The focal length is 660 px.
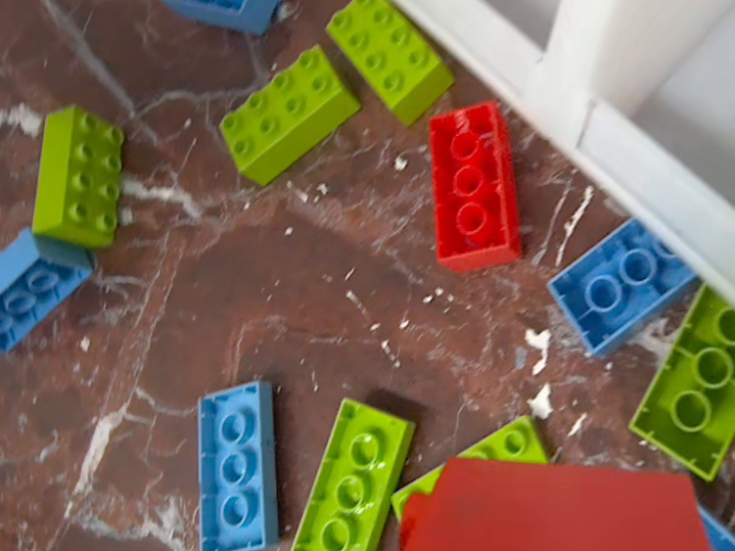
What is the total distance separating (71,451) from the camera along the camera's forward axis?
1.244 ft

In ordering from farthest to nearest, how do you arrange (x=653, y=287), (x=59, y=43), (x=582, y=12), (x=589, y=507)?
(x=59, y=43), (x=653, y=287), (x=582, y=12), (x=589, y=507)

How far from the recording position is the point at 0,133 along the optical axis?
471mm

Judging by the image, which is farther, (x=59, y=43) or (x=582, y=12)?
(x=59, y=43)

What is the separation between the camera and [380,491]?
28.0 centimetres

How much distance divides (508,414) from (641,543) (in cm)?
19.5

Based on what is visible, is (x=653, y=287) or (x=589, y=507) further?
(x=653, y=287)

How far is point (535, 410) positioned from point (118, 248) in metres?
0.246

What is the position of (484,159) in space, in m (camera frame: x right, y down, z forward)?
(0.051, -0.047, 0.279)

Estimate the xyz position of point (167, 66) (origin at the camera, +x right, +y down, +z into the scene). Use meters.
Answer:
(-0.111, -0.116, 0.416)

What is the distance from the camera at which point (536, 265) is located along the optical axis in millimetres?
277

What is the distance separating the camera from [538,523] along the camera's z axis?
8.4 cm

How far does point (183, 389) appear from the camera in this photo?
354mm

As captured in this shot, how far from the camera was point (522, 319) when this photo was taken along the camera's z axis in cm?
27.5

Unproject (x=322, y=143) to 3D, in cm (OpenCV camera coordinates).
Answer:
(-2.0, -6.4, 34.8)

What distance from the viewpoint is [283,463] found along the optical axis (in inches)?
12.52

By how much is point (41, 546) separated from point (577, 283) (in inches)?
11.23

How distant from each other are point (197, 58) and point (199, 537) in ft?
0.783

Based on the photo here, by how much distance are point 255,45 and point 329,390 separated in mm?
189

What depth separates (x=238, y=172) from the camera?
1.215ft

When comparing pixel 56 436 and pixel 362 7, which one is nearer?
pixel 362 7

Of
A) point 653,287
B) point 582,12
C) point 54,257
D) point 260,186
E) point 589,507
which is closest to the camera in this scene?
point 589,507

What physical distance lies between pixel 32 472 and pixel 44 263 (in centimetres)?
9.7
